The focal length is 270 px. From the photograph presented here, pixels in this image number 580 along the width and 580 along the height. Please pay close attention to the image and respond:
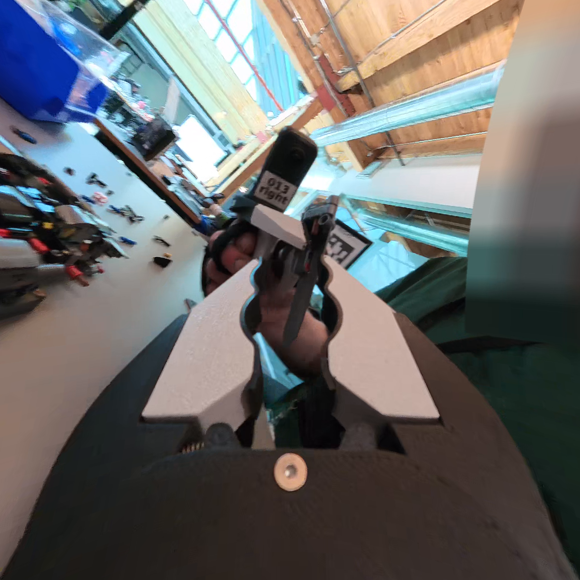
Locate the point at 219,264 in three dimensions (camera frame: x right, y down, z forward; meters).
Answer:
(-0.062, -0.023, 0.239)

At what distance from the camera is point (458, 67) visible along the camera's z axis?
2.616m

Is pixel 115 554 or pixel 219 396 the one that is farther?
pixel 219 396

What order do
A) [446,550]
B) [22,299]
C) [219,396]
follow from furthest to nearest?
1. [22,299]
2. [219,396]
3. [446,550]

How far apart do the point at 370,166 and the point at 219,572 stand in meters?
4.933

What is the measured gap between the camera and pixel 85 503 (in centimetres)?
4.9

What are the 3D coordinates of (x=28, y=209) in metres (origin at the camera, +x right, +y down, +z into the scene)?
(-0.144, -0.044, 0.149)

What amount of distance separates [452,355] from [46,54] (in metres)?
0.614

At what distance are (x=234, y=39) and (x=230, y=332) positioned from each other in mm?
6696

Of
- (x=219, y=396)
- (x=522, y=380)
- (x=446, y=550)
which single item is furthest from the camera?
(x=522, y=380)

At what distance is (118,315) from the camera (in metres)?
0.213

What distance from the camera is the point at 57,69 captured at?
34.5 cm

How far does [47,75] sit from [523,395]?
0.651 meters

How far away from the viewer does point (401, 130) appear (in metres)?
3.822

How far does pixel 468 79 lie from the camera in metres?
1.830

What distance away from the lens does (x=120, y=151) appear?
150.4cm

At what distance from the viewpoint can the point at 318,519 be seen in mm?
44

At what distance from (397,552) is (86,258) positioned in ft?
0.827

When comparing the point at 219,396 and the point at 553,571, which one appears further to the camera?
the point at 219,396

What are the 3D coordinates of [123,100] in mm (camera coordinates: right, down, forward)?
(-2920, -3352, 4705)

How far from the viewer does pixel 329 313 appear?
0.103 m

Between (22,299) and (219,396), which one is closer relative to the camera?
(219,396)

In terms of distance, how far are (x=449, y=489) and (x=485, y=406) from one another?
27mm
